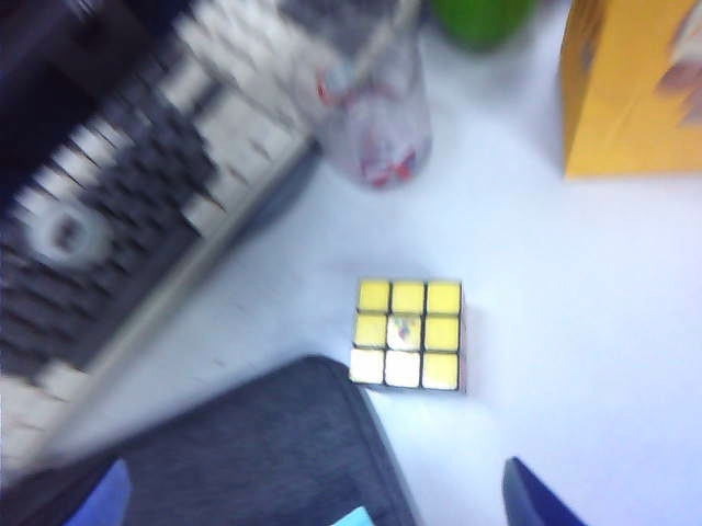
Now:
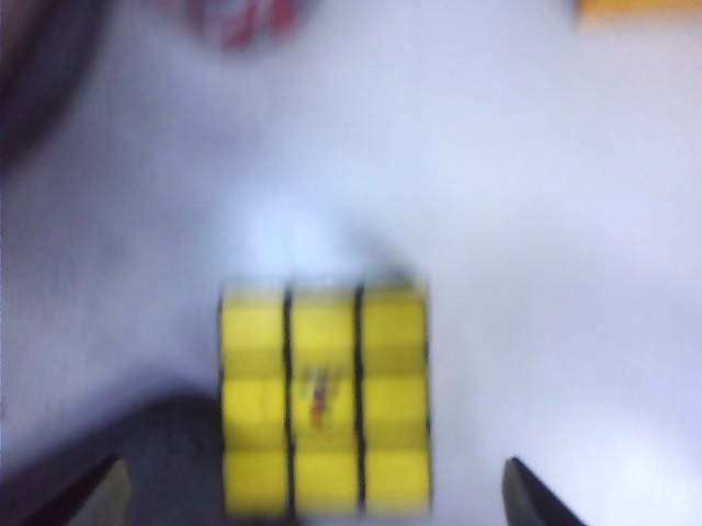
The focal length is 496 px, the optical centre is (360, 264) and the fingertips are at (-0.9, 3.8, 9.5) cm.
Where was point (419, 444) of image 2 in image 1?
[453, 351]
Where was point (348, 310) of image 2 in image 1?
[420, 286]
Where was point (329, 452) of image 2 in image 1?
[406, 351]
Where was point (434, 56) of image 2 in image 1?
[483, 189]
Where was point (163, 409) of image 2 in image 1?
[314, 358]
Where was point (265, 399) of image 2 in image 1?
[377, 324]
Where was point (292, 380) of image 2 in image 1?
[391, 316]
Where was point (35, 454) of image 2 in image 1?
[232, 385]
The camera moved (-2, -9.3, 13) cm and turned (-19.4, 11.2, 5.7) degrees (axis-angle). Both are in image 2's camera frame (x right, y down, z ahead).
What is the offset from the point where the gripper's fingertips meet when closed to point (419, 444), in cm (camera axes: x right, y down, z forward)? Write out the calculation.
Match in image 1: (453, 351)
Lens distortion: small
Corrected for the turn = (453, 351) rotated by (19.4, -11.2, -5.7) degrees = (354, 176)
Shift in y = 176 − 444 = -268 px
Pixels from centre = 176 − 264 = -88 px
Depth = (focal length × move down − pixels from centre × move ahead) ÷ shift = (496 × (-9.3) − (-88) × 13) ÷ (-268) = (-4612.8 − (-1144)) ÷ (-268) = -3468.8 ÷ (-268) = 12.9 cm
Right of the camera = (x − centre x) × depth ÷ focal length = (419 − 360) × 12.9 ÷ 496 = 1.5 cm
Down from the camera = (y − centre y) × depth ÷ focal length = (444 − 264) × 12.9 ÷ 496 = 4.7 cm
Offset = (right, down, depth) − fingertips = (1.5, 4.7, 12.9) − (-0.9, 3.8, 9.5) = (2.4, 0.9, 3.4) cm
Between the fingers? no
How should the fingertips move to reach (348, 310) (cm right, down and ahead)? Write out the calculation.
Match in image 1: (420, 286)
Lens distortion: small
Corrected for the turn = (420, 286) rotated by (19.4, -11.2, -5.7) degrees = (316, 112)
Shift in y = 112 − 310 = -198 px
Pixels from centre = 112 − 264 = -152 px
Depth = (focal length × move down − pixels from centre × move ahead) ÷ shift = (496 × (-9.3) − (-152) × 13) ÷ (-198) = (-4612.8 − (-1976)) ÷ (-198) = -2636.8 ÷ (-198) = 13.3 cm
Right of the camera = (x − centre x) × depth ÷ focal length = (348 − 360) × 13.3 ÷ 496 = -0.3 cm
Down from the camera = (y − centre y) × depth ÷ focal length = (310 − 264) × 13.3 ÷ 496 = 1.2 cm
Offset = (right, down, depth) − fingertips = (-0.3, 1.2, 13.3) − (-0.9, 3.8, 9.5) = (0.6, -2.6, 3.8) cm
Between the fingers? no
